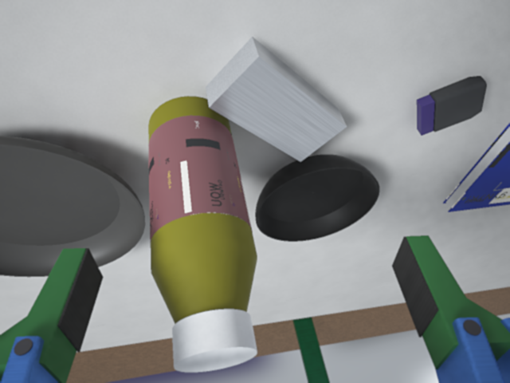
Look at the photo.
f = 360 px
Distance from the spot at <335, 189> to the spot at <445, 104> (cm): 9 cm
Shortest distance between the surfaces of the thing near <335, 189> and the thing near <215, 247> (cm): 4 cm
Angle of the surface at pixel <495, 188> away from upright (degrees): 90°
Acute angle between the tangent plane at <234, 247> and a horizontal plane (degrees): 69°
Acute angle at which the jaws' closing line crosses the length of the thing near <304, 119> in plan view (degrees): 45°
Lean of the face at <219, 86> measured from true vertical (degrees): 0°
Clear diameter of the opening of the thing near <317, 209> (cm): 9 cm
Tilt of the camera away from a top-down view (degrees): 54°
